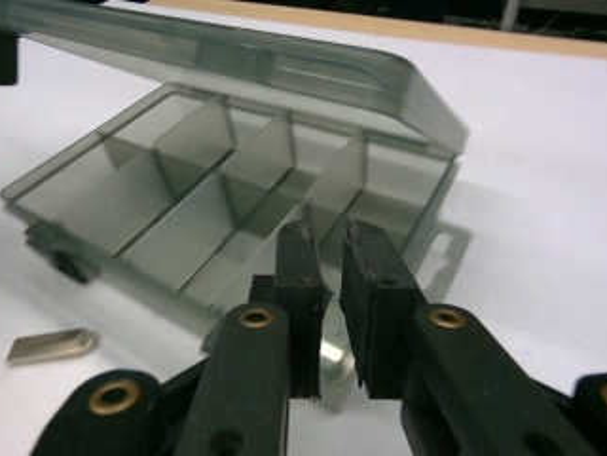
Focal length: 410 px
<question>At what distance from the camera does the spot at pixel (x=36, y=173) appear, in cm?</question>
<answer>~22 centimetres</answer>
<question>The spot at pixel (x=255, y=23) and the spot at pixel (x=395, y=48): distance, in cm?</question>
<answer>~17 centimetres</answer>
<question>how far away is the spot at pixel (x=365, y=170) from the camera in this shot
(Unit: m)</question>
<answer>~0.24 metres</answer>
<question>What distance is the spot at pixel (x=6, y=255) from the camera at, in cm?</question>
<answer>~23 centimetres</answer>
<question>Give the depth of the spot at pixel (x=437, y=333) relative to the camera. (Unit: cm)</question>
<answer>~7 centimetres</answer>
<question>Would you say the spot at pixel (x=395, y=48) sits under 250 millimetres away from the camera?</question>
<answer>nope</answer>
